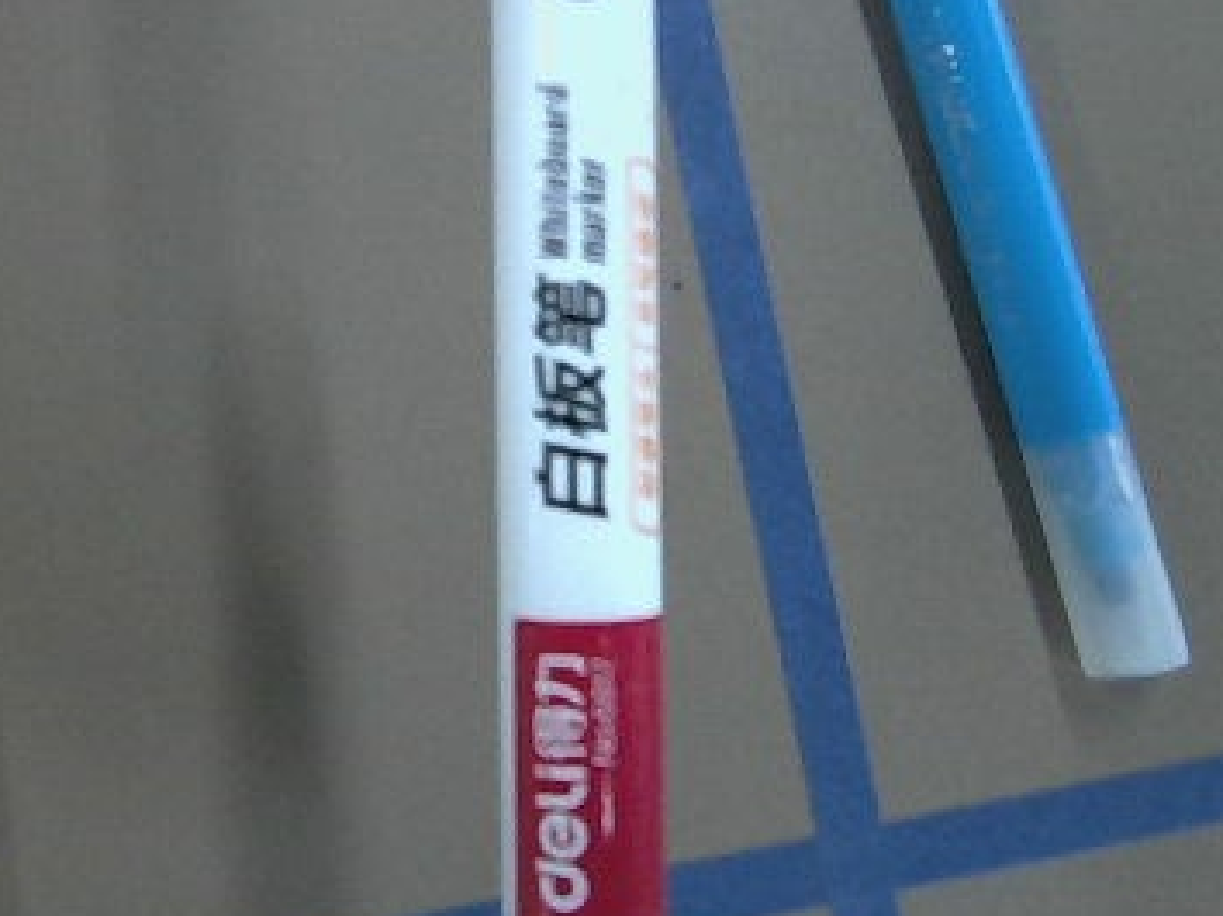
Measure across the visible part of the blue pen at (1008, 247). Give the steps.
True size ≈ 1.5 cm
Edge pixels: (967, 260), (1067, 231)
Apparent size = √((1067 - 967)² + (260 - 231)²) = 104 px
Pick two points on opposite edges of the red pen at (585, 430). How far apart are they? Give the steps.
True size ≈ 1.4 cm
Edge pixels: (497, 432), (656, 429)
Apparent size = √((656 - 497)² + (432 - 429)²) = 159 px
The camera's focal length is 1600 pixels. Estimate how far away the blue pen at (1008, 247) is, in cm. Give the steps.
Depth = focal length · true size / apparent size = 1600 · 1.5 / 104 = 23.1 cm
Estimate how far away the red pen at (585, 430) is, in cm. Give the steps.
Depth = focal length · true size / apparent size = 1600 · 1.4 / 159 = 14.1 cm
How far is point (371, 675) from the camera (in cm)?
23.0
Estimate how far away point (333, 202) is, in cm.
23.7
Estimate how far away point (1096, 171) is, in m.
0.250
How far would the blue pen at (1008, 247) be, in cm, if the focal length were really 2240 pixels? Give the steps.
Depth = focal length · true size / apparent size = 2240 · 1.5 / 104 = 32.3 cm
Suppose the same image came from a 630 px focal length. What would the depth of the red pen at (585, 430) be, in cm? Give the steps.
Depth = focal length · true size / apparent size = 630 · 1.4 / 159 = 5.5 cm
